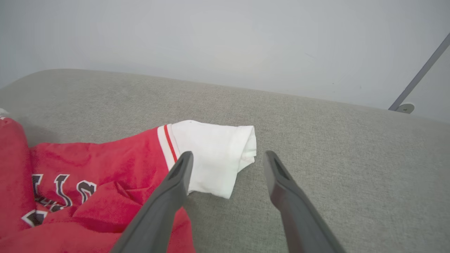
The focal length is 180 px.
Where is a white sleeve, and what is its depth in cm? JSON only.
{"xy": [220, 145], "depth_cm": 19.0}
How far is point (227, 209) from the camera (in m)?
0.183
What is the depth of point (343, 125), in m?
0.279
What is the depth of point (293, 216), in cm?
7.1
